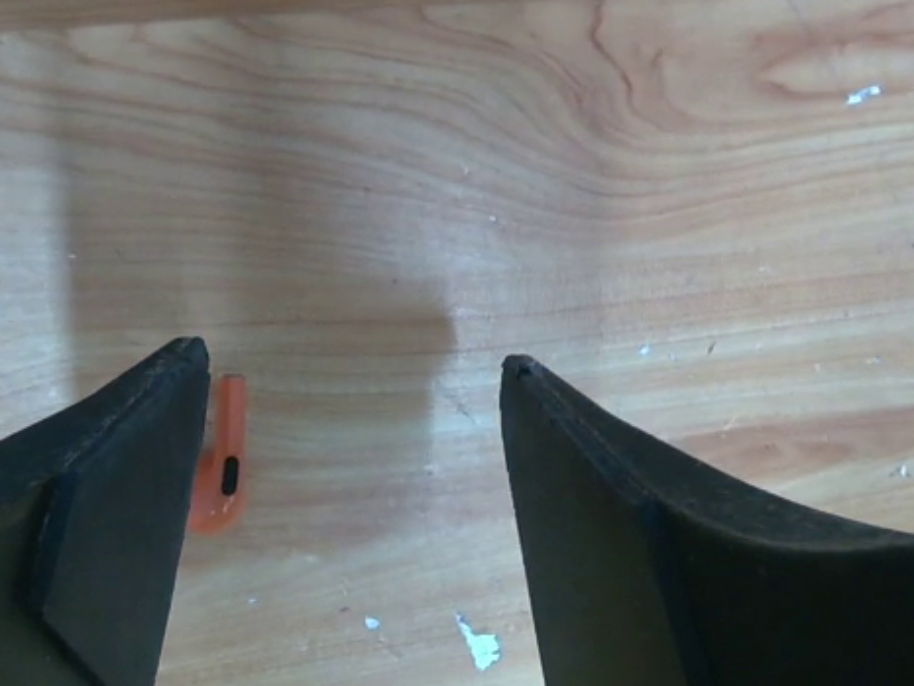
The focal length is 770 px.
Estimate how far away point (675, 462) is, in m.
0.09
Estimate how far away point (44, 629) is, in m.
0.07
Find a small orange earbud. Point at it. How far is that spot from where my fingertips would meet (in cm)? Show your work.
Where the fingertips would meet: at (348, 364), depth ≈ 14.9 cm
Small orange earbud: at (219, 492), depth ≈ 16.1 cm
Forward = object depth - fingertip depth = 16.1 - 14.9 = 1.2 cm
Right of the fingertips ≈ -2.7 cm
Down from the fingertips ≈ 2.9 cm
Distance = √(forward² + right² + down²) = √(1.2² + (-2.7)² + 2.9²) = 4.1 cm
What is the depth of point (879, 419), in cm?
19.4
